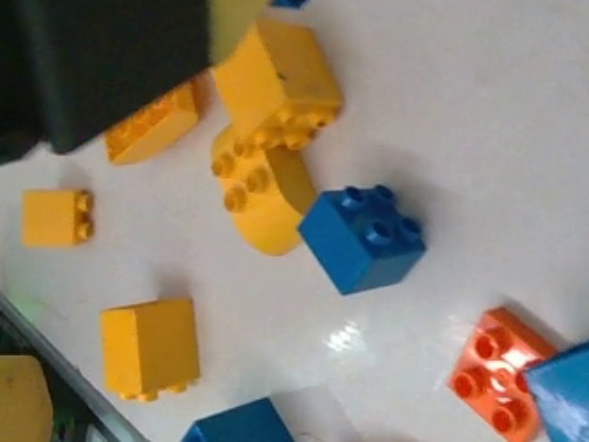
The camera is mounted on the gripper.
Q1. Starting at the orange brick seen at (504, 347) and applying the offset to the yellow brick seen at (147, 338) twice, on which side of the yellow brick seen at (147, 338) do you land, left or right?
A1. left

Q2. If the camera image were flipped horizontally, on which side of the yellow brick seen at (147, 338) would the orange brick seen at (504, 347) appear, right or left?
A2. left

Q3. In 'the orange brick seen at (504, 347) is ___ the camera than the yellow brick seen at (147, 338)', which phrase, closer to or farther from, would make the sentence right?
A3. closer to

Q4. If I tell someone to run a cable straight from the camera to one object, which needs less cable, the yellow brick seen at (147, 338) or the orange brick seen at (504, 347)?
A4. the orange brick

